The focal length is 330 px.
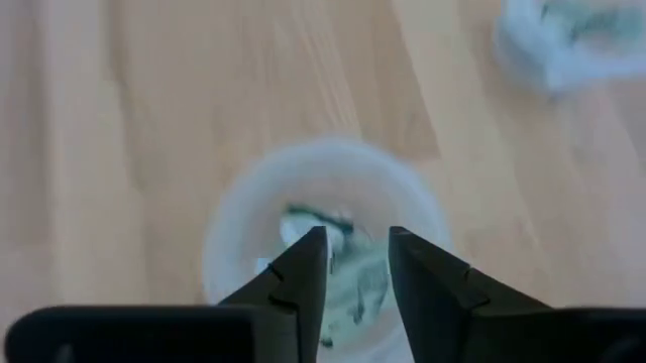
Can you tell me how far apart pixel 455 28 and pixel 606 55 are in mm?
97

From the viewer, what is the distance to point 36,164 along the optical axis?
20.4 centimetres

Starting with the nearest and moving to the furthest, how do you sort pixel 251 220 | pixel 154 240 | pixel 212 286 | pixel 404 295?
pixel 404 295, pixel 212 286, pixel 251 220, pixel 154 240

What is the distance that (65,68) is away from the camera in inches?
8.34

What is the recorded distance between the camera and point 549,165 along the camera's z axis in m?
0.23

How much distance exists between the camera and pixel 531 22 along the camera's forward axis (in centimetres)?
18.9

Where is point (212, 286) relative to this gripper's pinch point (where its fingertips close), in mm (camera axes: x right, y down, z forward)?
(-63, 30, 43)

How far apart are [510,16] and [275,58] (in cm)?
15.2

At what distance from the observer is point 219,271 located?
15.4cm

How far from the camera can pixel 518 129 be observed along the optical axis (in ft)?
0.77

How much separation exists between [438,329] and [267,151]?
6.60 inches

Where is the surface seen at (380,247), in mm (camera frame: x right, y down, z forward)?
(30, 35, 177)

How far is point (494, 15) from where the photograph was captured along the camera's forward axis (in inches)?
9.93

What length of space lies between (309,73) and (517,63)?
14.5 centimetres

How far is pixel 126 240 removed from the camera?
198mm

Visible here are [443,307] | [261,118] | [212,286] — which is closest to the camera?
[443,307]

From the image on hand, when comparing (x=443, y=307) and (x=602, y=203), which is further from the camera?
(x=602, y=203)

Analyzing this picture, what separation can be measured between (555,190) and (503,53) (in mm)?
104

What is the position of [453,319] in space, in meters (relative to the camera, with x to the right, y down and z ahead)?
(0.025, 0.027, 0.063)

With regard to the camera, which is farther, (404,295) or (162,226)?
(162,226)

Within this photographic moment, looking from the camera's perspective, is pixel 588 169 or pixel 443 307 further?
pixel 588 169

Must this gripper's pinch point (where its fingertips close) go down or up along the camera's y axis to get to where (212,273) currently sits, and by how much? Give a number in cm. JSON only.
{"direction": "down", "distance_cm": 2.4}

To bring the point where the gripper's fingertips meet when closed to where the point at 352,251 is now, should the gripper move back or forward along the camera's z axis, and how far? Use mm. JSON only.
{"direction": "forward", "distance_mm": 68}

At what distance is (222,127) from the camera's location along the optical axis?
217mm

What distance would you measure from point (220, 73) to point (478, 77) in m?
0.19

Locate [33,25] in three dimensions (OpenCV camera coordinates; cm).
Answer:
(-19.1, -10.3, 21.2)

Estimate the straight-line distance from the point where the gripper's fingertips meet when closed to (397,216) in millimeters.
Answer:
73
